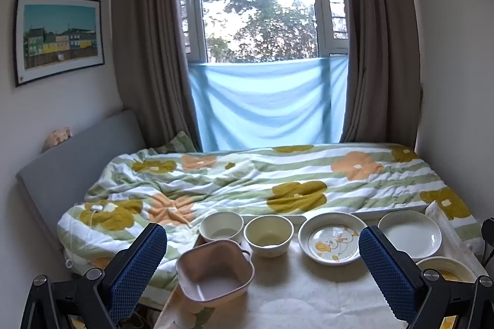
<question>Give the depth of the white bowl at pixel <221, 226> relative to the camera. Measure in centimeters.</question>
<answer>63.4cm</answer>
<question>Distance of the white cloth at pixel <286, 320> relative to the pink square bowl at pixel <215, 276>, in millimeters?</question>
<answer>205mm</answer>
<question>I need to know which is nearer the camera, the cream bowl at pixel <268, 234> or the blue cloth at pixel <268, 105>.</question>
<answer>the cream bowl</answer>
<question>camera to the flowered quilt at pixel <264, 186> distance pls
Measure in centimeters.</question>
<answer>120.7cm</answer>
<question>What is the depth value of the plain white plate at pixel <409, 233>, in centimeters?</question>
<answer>52.8cm</answer>
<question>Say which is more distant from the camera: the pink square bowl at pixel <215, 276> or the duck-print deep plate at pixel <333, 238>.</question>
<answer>the duck-print deep plate</answer>
